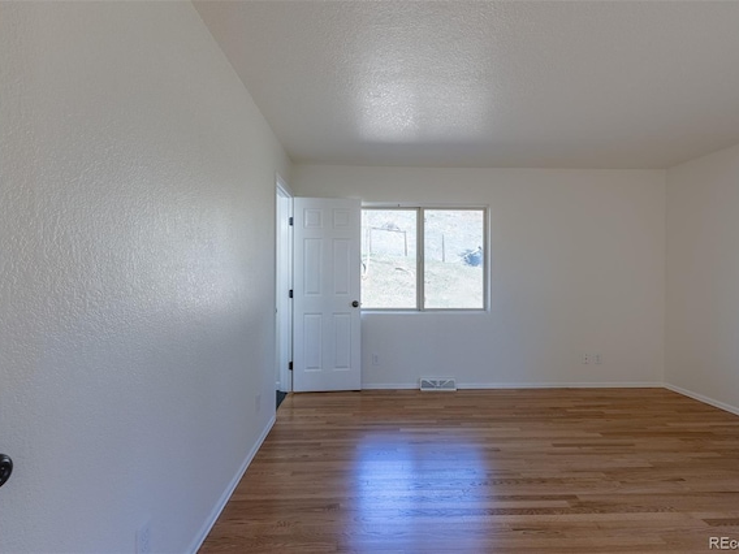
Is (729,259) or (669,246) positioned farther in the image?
(669,246)

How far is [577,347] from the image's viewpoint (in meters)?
3.97

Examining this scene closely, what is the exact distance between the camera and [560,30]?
170cm

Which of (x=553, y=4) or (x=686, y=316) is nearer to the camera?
(x=553, y=4)

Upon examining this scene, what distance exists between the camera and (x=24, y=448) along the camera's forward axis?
0.81 metres

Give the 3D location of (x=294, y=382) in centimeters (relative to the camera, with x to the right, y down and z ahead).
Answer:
(-79, 112, 382)

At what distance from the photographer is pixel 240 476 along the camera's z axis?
2.20 metres

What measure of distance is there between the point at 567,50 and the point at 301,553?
110 inches

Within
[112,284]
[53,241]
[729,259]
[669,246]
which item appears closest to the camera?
[53,241]

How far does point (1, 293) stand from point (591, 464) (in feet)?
9.78

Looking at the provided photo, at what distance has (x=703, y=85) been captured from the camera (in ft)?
7.06

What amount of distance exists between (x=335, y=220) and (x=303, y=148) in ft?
2.55

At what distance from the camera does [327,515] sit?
1.87 metres

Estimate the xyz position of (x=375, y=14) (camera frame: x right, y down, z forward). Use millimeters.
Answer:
(28, -1182, 1613)

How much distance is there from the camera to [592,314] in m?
3.98

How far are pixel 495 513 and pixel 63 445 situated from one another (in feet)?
6.25

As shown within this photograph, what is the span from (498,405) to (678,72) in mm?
2864

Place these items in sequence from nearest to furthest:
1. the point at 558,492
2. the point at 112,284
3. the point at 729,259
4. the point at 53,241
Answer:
the point at 53,241
the point at 112,284
the point at 558,492
the point at 729,259

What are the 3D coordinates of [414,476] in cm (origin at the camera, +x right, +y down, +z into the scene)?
(28, 124, 222)

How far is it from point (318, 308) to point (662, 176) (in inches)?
163

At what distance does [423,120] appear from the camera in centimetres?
271

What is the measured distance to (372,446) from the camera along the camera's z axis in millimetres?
2598

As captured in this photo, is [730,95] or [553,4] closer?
[553,4]
